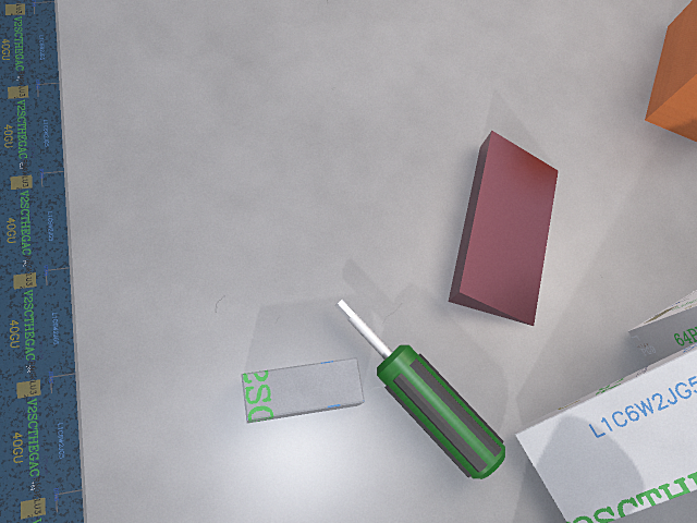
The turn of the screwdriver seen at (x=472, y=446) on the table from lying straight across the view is 46 deg.
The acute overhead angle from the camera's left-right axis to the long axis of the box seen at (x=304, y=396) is 9 deg.
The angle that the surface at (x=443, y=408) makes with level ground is 8 deg.
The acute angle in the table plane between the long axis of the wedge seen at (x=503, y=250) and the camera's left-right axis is 76 deg.
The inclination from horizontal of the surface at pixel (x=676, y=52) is 90 deg.
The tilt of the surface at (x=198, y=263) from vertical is 90 deg.
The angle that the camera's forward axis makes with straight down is 20 deg.
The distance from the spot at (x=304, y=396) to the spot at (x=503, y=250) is 5.4 in.
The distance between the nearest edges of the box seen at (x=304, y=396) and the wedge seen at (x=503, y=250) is 2.5 in.
